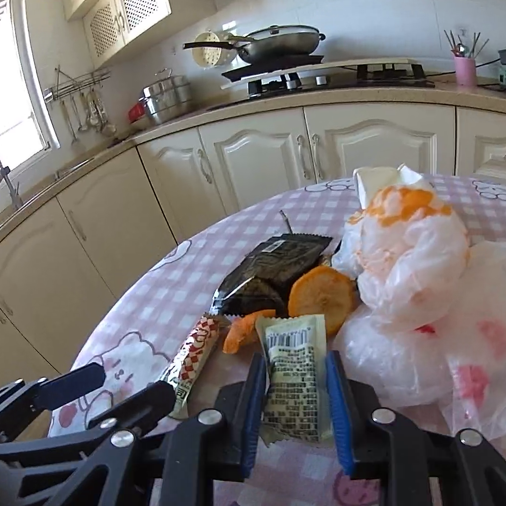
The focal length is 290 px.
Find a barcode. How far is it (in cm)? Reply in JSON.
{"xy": [294, 338], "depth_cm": 13.3}
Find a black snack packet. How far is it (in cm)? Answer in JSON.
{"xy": [260, 282], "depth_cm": 18.5}
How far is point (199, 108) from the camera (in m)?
1.310
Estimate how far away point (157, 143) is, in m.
0.982
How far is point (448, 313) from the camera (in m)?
0.116
